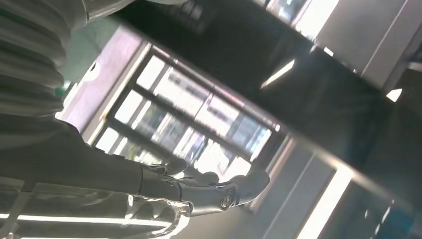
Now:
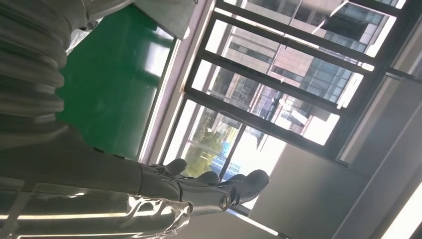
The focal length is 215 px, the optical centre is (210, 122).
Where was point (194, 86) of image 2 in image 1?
[117, 117]
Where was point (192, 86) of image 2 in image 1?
[116, 117]
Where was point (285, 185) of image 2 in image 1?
[196, 230]
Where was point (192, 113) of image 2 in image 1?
[111, 144]
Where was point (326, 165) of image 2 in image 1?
[235, 211]
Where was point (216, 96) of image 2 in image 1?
[142, 131]
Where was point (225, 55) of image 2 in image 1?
[158, 93]
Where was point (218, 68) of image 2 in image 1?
[149, 103]
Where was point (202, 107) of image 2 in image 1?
[125, 138]
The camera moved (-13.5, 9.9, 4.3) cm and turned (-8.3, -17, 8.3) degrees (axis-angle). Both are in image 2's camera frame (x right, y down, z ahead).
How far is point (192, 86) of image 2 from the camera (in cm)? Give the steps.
Match in image 1: (116, 117)
Lens distortion: small
Corrected for the turn = (116, 117) rotated by (8.3, 17, -8.3) degrees = (182, 95)
Disparity in x = 182 - 192 = -10 px
Pixels from centre = 182 - 210 = -28 px
Depth = (focal length * move right - pixels from centre * move ahead) / disparity = (215 * (-13.5) - (-28) * 4.3) / (-10) = (-2902.5 - (-120.4)) / (-10) = -2782.1 / (-10) = 278.2 cm
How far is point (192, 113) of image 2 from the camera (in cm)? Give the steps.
Match in image 1: (111, 144)
Lens distortion: small
Corrected for the turn = (111, 144) rotated by (8.3, 17, -8.3) degrees = (183, 121)
Disparity in x = 183 - 192 = -9 px, too small to triangulate
Depth by eye ~ 286.7 cm
